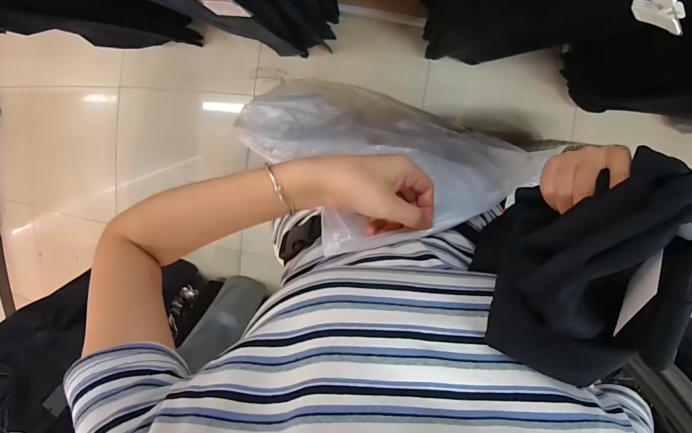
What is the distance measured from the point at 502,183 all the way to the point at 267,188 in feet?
0.896

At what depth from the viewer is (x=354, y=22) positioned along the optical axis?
126.4 cm

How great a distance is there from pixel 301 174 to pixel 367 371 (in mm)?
178

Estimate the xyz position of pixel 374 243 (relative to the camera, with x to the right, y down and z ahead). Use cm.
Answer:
(2.5, 2.4, 35.1)

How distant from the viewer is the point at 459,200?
0.399 meters

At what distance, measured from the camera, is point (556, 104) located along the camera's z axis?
4.227ft

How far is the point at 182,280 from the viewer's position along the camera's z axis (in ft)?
4.796

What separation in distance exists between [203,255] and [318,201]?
4.556ft

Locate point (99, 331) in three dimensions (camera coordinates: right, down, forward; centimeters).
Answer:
(-18.4, 8.7, 24.3)

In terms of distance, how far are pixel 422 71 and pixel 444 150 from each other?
924 mm

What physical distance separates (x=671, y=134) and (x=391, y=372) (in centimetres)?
184.1

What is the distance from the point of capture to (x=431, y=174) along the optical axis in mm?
423

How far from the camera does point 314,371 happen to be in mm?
201

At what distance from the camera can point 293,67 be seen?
134.3cm

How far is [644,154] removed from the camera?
0.672 ft

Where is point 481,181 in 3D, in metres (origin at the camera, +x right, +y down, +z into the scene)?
(0.155, -0.040, 0.433)

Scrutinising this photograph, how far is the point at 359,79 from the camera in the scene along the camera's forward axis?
1349 millimetres

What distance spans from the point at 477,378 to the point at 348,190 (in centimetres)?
18.4
